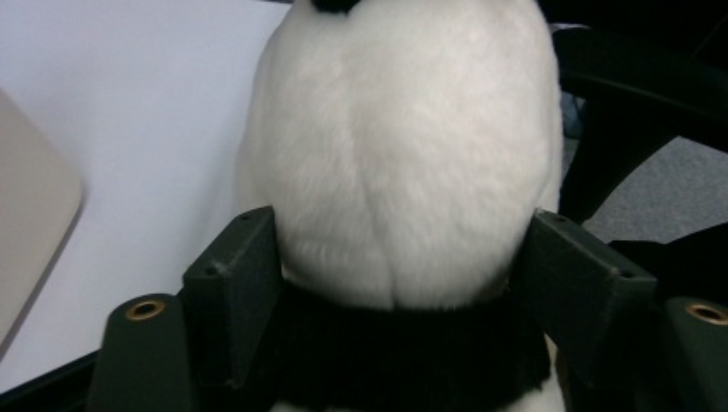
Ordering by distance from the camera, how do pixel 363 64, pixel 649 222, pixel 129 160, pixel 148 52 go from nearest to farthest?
pixel 363 64
pixel 129 160
pixel 148 52
pixel 649 222

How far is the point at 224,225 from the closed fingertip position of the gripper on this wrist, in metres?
0.182

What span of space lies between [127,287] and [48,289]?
0.151 feet

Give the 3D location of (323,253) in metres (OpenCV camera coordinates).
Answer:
(-0.010, 0.012, 0.092)

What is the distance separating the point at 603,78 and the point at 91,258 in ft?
1.390

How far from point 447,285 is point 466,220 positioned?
16 millimetres

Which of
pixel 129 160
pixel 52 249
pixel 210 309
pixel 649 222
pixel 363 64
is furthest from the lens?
pixel 649 222

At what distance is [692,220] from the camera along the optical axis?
3.762 feet

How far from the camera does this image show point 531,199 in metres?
0.093

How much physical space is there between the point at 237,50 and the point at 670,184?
1408mm

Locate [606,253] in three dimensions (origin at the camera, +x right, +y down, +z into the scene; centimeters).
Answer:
(4.8, 0.9, 7.4)

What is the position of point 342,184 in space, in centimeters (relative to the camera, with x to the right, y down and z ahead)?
(-0.5, -0.5, 8.8)

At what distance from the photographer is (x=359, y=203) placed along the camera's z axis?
8.8 centimetres

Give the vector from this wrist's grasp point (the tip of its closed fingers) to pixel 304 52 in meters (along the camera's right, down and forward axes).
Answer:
(-0.029, -0.056, 0.005)

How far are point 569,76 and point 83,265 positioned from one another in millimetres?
409

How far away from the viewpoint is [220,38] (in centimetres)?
35.3

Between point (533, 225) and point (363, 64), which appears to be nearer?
point (533, 225)

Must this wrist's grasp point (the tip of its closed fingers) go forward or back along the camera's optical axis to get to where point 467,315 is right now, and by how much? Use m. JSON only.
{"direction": "back", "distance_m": 0.020}

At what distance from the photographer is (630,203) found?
3.780ft

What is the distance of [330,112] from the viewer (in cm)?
10.1

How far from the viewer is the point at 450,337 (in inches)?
3.57

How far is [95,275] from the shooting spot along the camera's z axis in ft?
0.772

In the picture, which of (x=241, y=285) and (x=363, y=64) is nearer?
(x=241, y=285)

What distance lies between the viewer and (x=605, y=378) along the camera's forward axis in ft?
0.229

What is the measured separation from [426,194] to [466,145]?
15 millimetres

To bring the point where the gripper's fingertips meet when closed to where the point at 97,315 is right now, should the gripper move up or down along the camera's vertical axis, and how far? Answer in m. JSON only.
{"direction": "down", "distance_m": 0.058}
